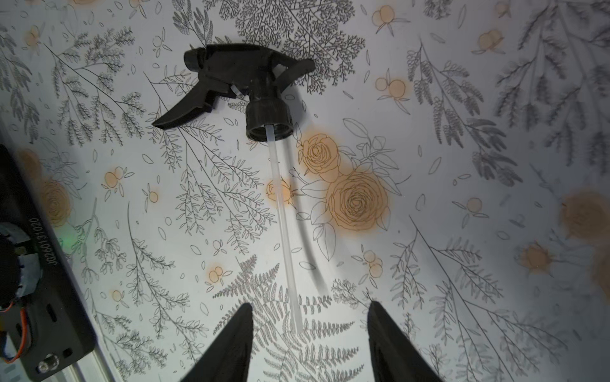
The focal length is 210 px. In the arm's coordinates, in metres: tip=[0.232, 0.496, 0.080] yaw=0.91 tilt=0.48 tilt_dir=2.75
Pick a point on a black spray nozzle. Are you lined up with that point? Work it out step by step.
Black spray nozzle: at (233, 68)
Where the gripper would land: (320, 267)
Gap right in the image ~ -0.059 m
Gap up in the image ~ 0.129 m
Image right, in the arm's axes = (cos(yaw), sin(yaw)) = (cos(0.91), sin(0.91)) = (0.614, 0.790)
Image up, in the arm's axes = (-sin(yaw), cos(yaw)) = (-0.790, 0.614)
Move = gap right * image right + gap up * image up = -0.059 * (0.614, 0.790) + 0.129 * (-0.790, 0.614) = (-0.138, 0.033) m
New position = tip + move = (0.232, 0.496) + (-0.138, 0.033) = (0.094, 0.529) m
Distance to move = sqrt((-0.138)**2 + 0.033**2) = 0.142 m
Lined up (within 0.02 m)? 0.142 >= 0.02, so no
